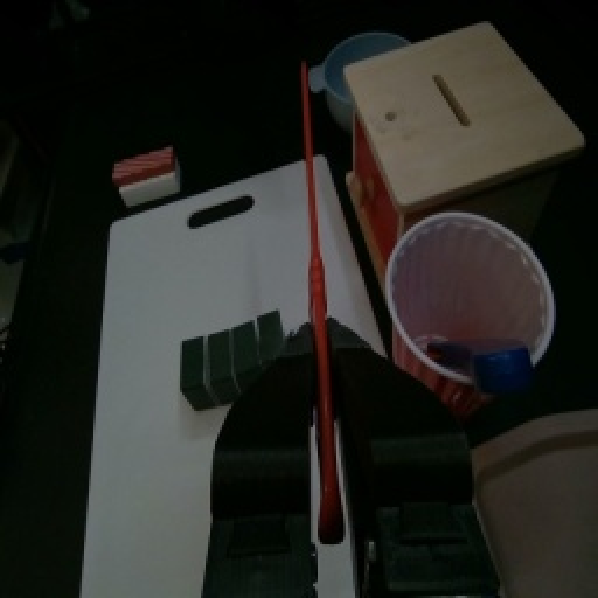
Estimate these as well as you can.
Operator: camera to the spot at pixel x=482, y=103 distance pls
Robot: 29.6cm.
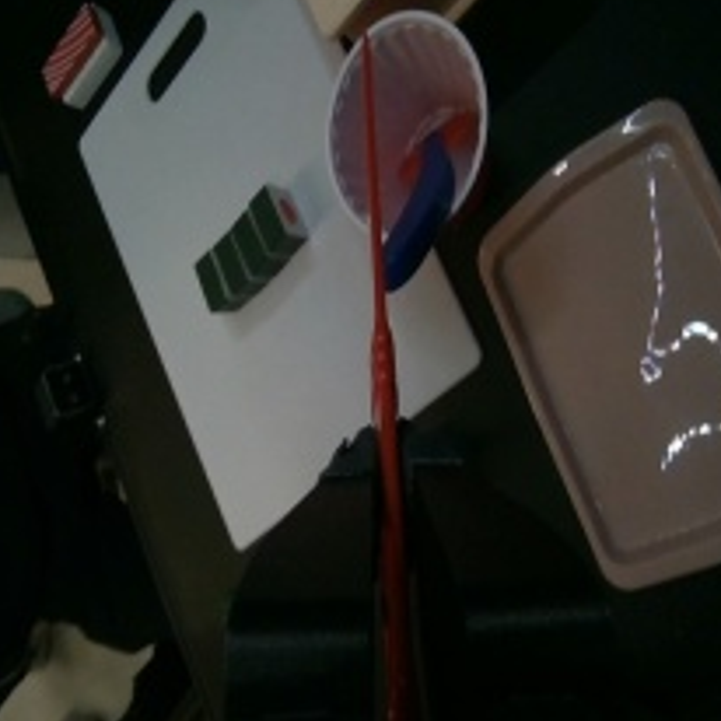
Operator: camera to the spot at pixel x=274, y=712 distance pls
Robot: 7.0cm.
